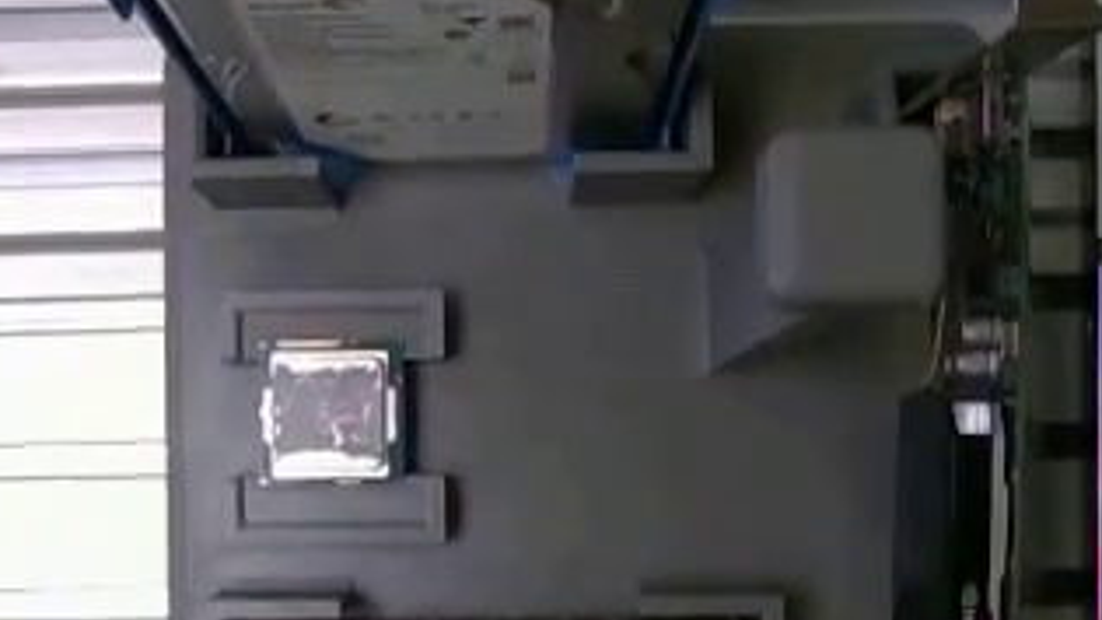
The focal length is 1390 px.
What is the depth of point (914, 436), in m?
0.32
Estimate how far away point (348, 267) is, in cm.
36.3
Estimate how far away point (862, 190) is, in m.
0.22
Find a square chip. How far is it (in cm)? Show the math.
Position in the image: (327, 394)
Opposite edges: (260, 413), (400, 413)
Size in pixels = 400 - 260 = 140 px
Physical size ≈ 3.6 cm
Depth = focal length * physical size / size in pixels = 1390 * 3.6 / 140 = 35.7 cm
